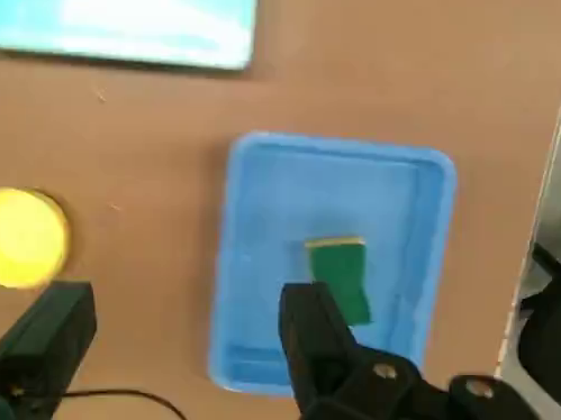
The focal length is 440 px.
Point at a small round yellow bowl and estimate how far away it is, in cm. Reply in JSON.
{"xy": [14, 229], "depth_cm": 53.3}
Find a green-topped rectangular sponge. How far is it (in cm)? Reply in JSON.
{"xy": [335, 257], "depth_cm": 52.5}
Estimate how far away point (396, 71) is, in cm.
50.9
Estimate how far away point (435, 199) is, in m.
0.51
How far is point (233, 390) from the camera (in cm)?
54.8
